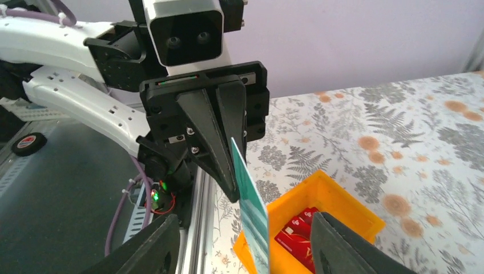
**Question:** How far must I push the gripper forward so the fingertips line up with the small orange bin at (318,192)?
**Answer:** 10.4 in.

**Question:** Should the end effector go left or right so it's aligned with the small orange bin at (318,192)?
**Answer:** Right.

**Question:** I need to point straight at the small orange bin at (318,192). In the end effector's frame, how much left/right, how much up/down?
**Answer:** Right 4.6 in and down 7.3 in.

